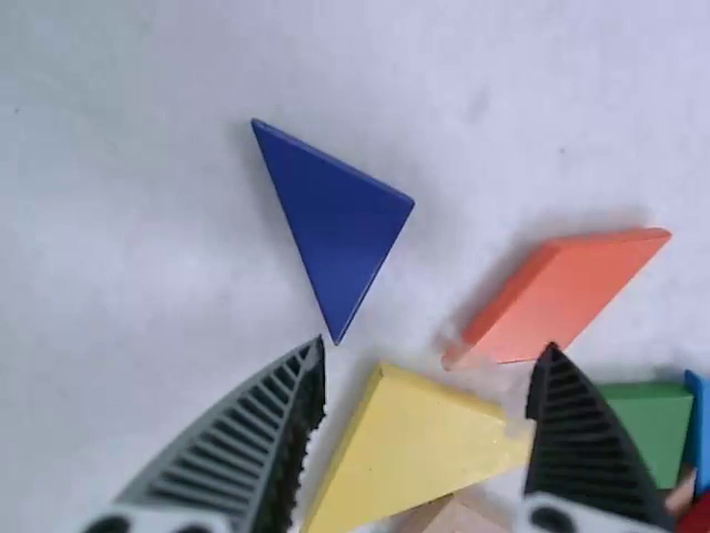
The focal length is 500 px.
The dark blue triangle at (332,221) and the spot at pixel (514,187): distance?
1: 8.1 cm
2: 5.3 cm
2: 5.3 cm
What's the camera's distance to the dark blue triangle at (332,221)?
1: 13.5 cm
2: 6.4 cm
1: 13.5 cm
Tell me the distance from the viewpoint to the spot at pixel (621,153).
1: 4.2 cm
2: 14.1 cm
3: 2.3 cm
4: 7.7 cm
2: 14.1 cm
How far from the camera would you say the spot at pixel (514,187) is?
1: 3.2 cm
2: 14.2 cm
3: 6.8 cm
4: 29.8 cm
2: 14.2 cm
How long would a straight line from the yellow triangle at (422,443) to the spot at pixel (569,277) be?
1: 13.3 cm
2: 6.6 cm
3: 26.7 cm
2: 6.6 cm
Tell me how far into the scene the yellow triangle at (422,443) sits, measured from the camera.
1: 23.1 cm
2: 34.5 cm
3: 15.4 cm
3: 15.4 cm
